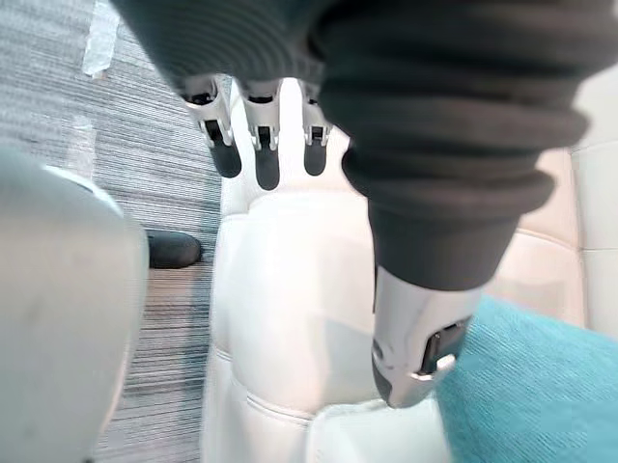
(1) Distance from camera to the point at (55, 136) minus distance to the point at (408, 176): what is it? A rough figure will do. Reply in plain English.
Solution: 455 millimeters, approximately.
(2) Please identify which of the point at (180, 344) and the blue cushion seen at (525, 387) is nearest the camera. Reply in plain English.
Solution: Closer: the blue cushion seen at (525, 387)
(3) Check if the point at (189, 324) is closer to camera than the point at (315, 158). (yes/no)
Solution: No.
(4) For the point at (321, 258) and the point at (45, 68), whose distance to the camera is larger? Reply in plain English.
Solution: The point at (45, 68), by depth.
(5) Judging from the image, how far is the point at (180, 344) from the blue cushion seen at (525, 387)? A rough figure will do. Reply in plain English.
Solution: ~553 millimeters
